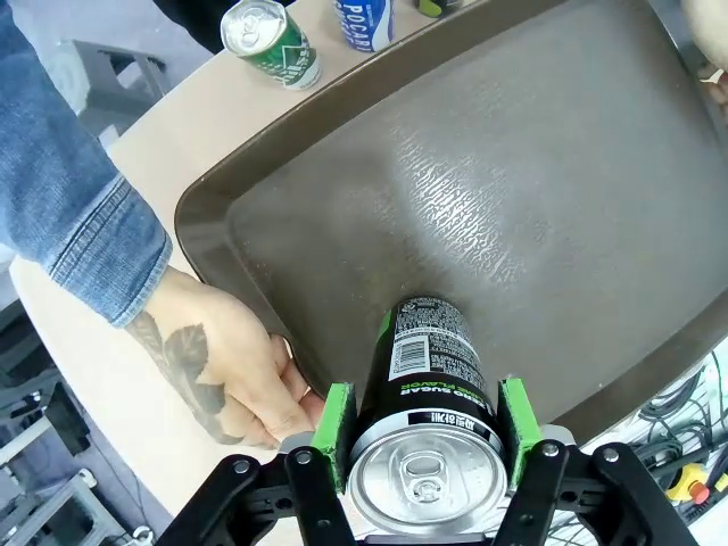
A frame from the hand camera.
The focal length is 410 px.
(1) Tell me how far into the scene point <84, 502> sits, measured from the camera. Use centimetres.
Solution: 154.9 cm
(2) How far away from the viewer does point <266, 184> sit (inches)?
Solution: 10.1 in
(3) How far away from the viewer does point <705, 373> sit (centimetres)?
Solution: 56.4 cm
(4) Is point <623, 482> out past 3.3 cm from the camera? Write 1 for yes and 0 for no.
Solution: 1
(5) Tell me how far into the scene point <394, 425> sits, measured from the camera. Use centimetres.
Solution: 11.1 cm
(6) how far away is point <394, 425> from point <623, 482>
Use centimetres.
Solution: 6.5 cm
